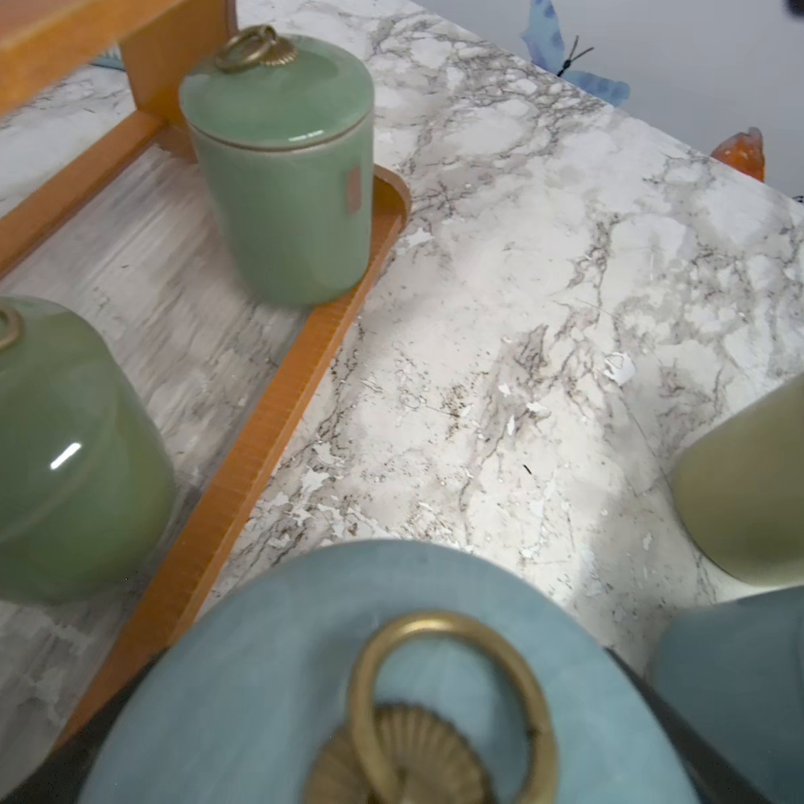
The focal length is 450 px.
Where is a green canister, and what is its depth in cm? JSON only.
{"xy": [275, 102], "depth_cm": 16.6}
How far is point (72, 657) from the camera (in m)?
0.167
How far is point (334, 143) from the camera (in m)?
0.172
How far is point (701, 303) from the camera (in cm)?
31.8
